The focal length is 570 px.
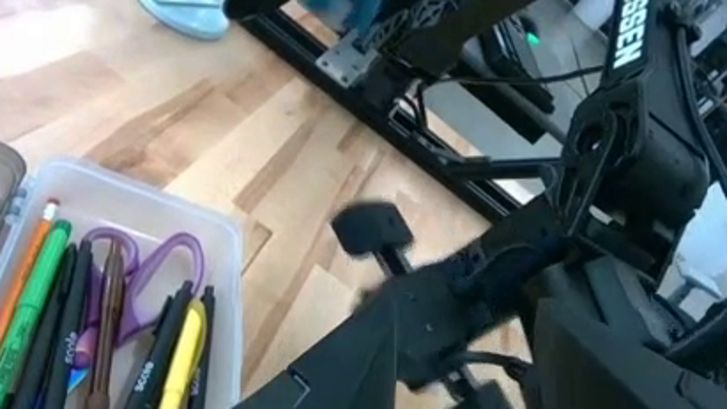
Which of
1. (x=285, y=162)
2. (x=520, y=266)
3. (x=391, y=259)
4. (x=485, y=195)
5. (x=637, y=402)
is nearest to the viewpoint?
(x=637, y=402)

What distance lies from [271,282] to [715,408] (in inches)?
17.28

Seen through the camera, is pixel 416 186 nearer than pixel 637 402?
No

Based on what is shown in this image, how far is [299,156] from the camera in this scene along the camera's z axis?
643 millimetres

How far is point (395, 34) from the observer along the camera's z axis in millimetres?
672

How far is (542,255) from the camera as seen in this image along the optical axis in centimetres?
29.9

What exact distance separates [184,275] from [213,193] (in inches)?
4.56

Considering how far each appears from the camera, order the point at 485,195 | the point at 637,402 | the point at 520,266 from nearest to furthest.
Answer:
the point at 637,402
the point at 520,266
the point at 485,195

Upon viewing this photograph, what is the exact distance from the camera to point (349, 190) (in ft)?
2.17

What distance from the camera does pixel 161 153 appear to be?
51.0cm

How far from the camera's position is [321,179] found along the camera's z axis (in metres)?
0.64

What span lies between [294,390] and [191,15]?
67.8cm

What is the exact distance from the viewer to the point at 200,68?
644 mm

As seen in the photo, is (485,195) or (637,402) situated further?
(485,195)

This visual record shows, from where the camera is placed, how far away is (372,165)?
73.4 cm

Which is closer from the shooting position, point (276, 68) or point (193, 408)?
point (193, 408)

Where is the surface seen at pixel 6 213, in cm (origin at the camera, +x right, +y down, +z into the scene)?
(-20.2, 0.5, 34.3)

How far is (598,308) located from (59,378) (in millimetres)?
279

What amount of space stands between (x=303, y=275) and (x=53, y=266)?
0.21 metres

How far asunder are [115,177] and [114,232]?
3.9 centimetres

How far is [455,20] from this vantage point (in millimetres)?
578

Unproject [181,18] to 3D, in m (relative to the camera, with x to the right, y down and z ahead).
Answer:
(-0.200, -0.205, 0.659)

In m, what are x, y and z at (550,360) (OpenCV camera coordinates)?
(0.031, 0.026, 0.092)
